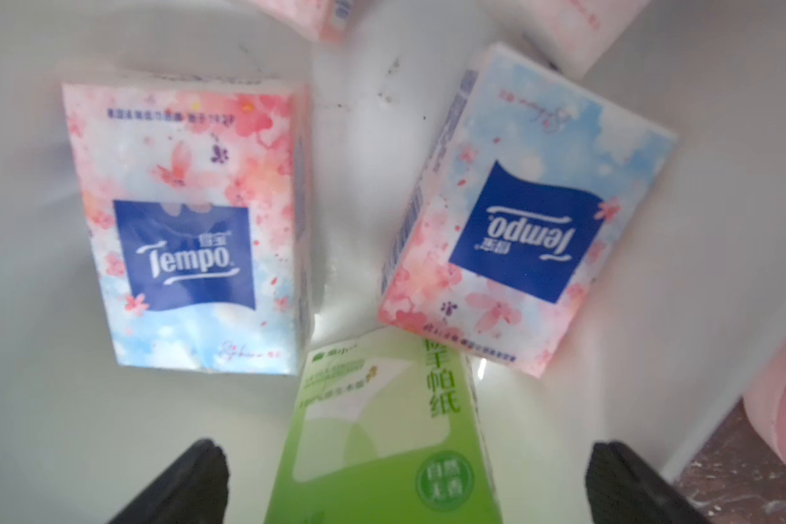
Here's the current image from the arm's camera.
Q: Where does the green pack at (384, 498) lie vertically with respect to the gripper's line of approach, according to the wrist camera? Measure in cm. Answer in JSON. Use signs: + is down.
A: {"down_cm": 0.9}
